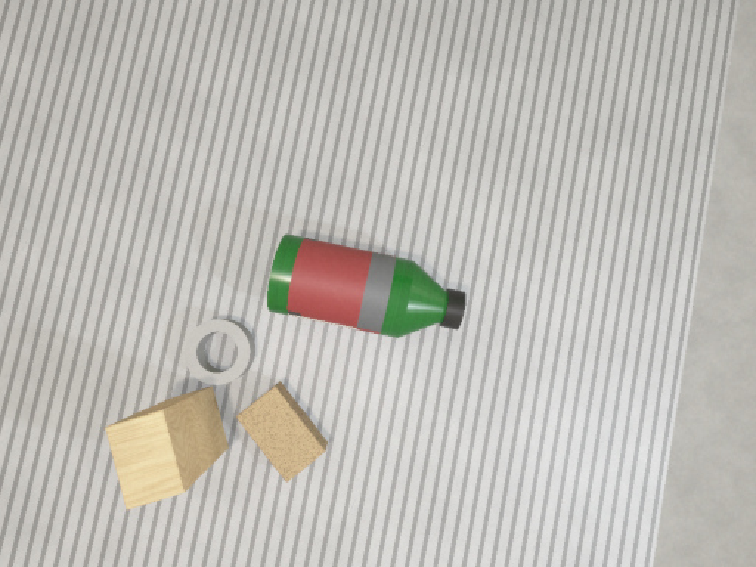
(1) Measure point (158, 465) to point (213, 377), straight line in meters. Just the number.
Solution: 0.09
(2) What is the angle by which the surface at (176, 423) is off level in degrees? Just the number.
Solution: 90
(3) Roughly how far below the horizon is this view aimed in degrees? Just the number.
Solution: 86
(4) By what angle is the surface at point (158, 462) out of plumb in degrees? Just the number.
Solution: 90
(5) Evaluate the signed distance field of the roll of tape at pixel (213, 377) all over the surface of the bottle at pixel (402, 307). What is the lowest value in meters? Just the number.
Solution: 0.03
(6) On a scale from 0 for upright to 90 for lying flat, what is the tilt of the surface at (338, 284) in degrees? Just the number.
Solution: 89
